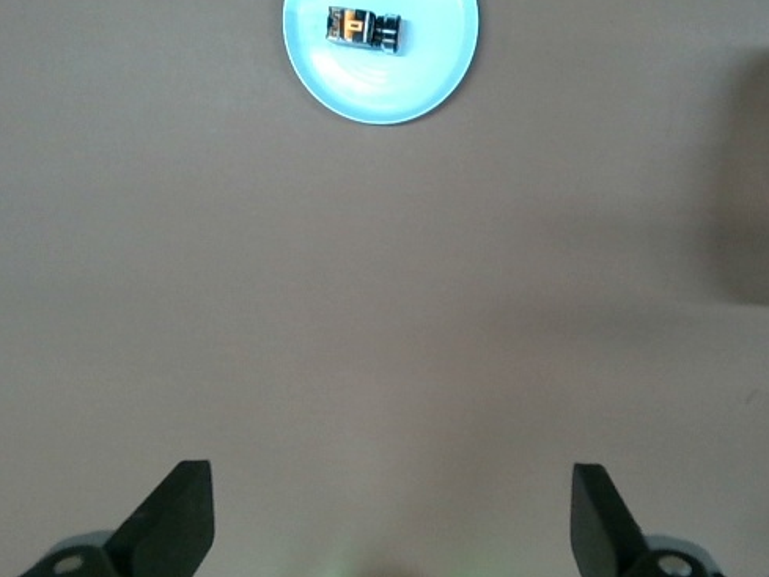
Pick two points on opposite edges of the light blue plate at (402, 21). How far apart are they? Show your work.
True size ≈ 18.3 cm
Edge pixels: (283, 21), (477, 21)
Size in pixels = 477 − 283 = 194 px
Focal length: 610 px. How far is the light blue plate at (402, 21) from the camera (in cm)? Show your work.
Depth = focal length × true size / size in pixels = 610 × 18.3 / 194 = 57.5 cm
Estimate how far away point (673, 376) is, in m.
0.65
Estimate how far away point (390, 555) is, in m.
0.71
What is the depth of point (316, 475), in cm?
69.4
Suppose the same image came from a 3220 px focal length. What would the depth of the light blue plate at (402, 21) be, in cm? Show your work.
Depth = focal length × true size / size in pixels = 3220 × 18.3 / 194 = 303.7 cm
